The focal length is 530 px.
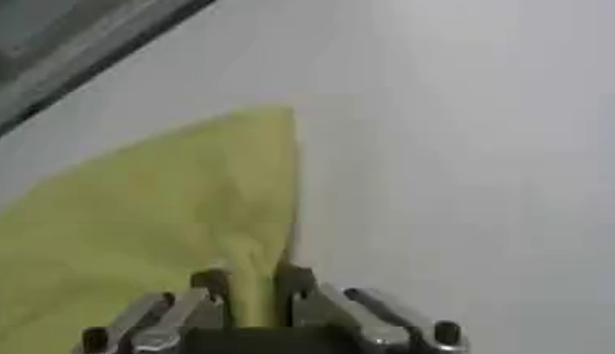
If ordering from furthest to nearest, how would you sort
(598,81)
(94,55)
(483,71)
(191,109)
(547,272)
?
(94,55) → (191,109) → (483,71) → (598,81) → (547,272)

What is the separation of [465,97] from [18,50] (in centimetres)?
135.4

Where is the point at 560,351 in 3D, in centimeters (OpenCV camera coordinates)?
(6.8, 4.8, 15.5)

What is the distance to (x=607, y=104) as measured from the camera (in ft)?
0.682

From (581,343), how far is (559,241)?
0.035m

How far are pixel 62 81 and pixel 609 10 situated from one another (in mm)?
986

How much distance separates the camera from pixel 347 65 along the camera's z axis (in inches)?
12.36

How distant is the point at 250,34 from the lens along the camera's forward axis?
1.374 feet

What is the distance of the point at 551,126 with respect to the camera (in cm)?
21.2

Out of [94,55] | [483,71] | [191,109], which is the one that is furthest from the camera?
[94,55]

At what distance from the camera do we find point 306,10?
15.64 inches

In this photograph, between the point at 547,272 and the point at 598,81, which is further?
the point at 598,81

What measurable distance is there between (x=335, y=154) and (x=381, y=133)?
0.024 meters

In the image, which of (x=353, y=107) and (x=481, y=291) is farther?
(x=353, y=107)

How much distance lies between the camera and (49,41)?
1.172m

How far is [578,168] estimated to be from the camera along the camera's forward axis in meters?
0.194

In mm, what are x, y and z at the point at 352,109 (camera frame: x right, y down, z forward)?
(22, -35, 280)

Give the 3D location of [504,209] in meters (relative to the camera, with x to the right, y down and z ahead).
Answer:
(0.068, 0.011, 0.196)

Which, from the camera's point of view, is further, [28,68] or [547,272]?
[28,68]

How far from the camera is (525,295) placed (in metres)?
0.171

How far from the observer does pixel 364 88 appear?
288 mm

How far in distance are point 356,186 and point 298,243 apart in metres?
0.036

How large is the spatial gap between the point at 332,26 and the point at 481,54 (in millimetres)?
125
